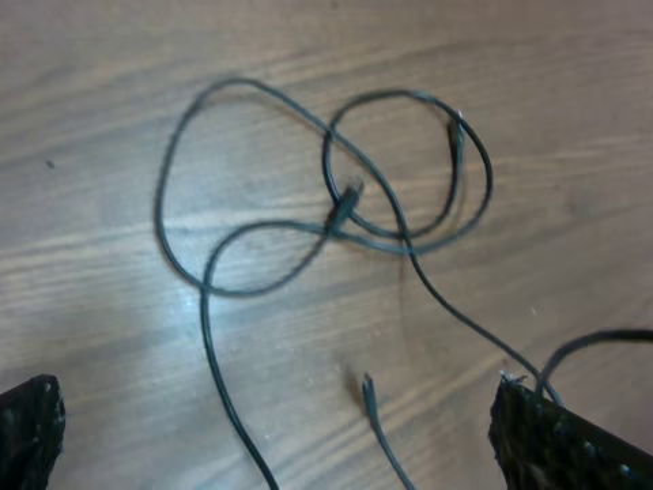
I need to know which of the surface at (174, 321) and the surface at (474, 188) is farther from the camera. The surface at (474, 188)
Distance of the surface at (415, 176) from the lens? 0.38 m
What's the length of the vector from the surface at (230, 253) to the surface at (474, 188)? 0.23 m
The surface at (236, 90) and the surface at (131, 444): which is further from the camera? The surface at (236, 90)
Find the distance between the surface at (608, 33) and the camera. 0.52 m
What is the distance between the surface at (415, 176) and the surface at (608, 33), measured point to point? 0.32 m
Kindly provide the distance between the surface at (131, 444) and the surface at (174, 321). 0.08 m
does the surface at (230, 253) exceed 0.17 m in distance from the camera Yes
